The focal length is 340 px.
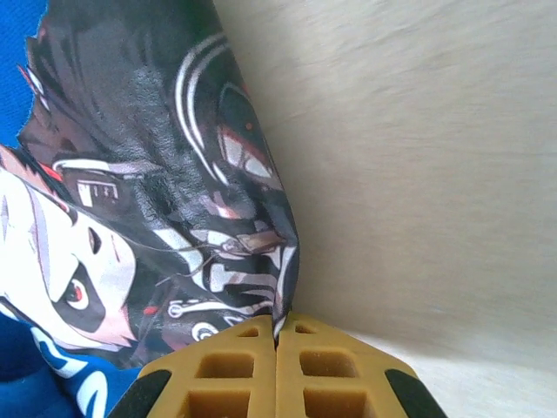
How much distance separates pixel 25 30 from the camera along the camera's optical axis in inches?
3.57

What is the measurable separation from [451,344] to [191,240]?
7.0 cm

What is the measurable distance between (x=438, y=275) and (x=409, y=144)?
0.101 ft

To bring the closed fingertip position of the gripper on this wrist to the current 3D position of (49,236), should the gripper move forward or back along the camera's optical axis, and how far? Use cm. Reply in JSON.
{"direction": "forward", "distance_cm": 1.9}

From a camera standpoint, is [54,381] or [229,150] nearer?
[229,150]

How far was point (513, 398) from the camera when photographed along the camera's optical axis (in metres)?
0.080

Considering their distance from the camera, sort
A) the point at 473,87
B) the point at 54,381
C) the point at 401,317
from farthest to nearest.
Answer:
the point at 54,381, the point at 401,317, the point at 473,87

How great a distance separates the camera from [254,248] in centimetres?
8.8

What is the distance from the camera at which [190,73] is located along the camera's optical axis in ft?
0.248

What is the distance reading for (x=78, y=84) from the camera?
8.6 centimetres

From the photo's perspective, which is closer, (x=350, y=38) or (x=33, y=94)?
(x=350, y=38)

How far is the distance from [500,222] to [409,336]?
37 millimetres

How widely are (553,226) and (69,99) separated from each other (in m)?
0.114

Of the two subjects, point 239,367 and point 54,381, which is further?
point 54,381

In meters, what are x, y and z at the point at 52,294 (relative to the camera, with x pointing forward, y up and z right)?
(0.122, -0.031, -0.080)

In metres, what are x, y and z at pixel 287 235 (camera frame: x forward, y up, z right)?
(0.085, -0.007, 0.003)

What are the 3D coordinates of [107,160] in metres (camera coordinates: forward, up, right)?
(0.091, 0.012, -0.045)

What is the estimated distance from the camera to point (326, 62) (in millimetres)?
73

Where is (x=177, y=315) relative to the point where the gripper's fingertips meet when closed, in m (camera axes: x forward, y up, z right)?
(0.011, 0.001, -0.031)

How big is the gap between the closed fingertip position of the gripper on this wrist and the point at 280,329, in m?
0.014

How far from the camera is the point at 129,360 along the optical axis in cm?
12.4

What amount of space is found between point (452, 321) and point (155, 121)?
3.36 inches

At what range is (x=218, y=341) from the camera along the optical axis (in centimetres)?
7.5

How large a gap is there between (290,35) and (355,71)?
17 mm

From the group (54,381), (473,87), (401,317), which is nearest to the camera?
(473,87)

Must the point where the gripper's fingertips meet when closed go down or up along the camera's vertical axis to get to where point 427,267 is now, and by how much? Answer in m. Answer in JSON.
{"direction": "up", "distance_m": 0.020}

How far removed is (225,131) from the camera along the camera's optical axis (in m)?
0.079
